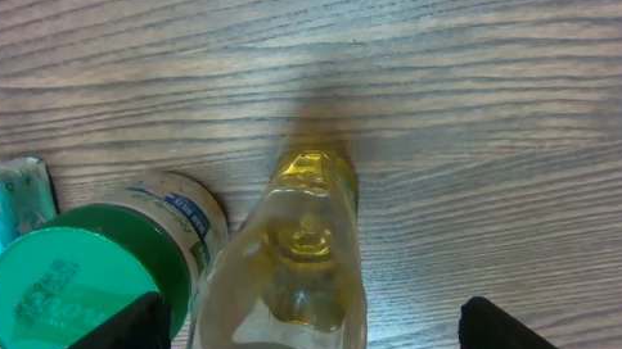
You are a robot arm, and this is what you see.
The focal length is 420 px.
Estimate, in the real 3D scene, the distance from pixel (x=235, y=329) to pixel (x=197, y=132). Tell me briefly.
Roughly 5.9 in in a straight line.
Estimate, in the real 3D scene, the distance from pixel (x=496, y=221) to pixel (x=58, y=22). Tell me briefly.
Roughly 9.7 in in a straight line.
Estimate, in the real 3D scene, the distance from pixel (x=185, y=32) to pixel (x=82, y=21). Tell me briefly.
Roughly 2.1 in in a straight line.
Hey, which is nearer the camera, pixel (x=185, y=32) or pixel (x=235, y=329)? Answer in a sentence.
The closer one is pixel (x=235, y=329).
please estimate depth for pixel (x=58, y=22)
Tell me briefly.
Roughly 8.2 in from the viewpoint.
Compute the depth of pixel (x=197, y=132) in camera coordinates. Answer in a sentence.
It's 8.5 in away.
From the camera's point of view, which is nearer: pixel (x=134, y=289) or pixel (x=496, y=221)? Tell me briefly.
pixel (x=134, y=289)
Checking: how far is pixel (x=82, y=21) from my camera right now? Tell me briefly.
Maybe 8.2 in.
